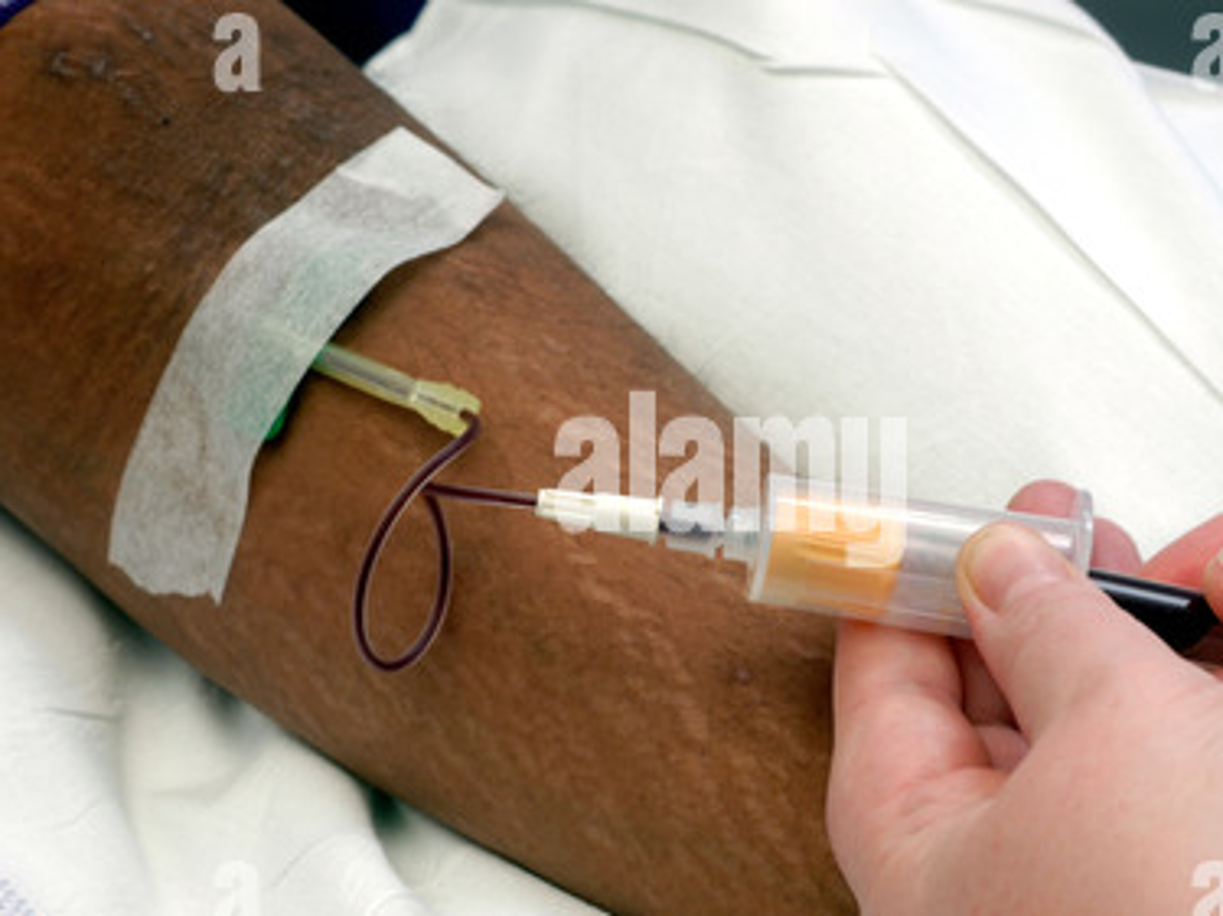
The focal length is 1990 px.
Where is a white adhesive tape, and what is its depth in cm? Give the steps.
Position in the image: (272, 350)
Opposite edges: (122, 568), (419, 138)
Size in the image = √((419 - 122)² + (568 - 138)²) = 523 px
Physical size ≈ 9.5 cm
Distance from the camera = focal length × physical size / size in the image = 1990 × 9.5 / 523 = 36.1 cm
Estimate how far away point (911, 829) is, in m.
0.30
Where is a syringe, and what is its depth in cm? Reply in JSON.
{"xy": [882, 559], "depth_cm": 32.4}
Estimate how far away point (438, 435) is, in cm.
36.1
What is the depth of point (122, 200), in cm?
37.1
